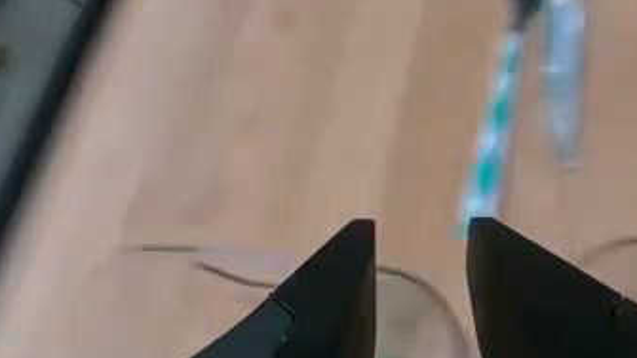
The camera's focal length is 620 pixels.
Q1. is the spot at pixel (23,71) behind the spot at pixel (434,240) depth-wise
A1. Yes.

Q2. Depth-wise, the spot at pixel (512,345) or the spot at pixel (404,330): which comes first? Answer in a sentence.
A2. Pretty sure it's the spot at pixel (512,345).

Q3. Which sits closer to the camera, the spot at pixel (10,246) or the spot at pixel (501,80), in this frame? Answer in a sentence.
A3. That would be the spot at pixel (501,80).

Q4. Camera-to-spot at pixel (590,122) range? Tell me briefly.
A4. Maybe 29 cm.

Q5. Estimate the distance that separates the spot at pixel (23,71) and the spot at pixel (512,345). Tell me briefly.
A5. Roughly 267 cm in a straight line.

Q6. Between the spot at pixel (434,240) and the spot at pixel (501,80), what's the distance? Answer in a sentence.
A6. The distance is about 9 cm.

